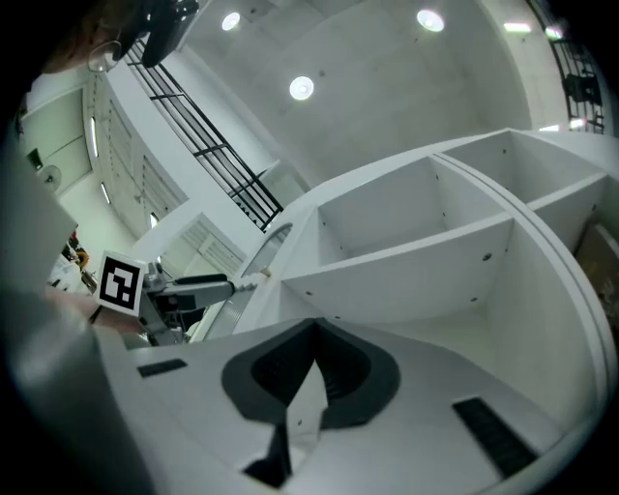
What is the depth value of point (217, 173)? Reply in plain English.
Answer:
Close to 1.90 meters.
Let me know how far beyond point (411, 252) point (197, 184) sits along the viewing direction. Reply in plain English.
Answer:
Roughly 1.26 meters farther from the camera.
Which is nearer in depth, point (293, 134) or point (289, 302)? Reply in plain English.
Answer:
Going with point (289, 302).
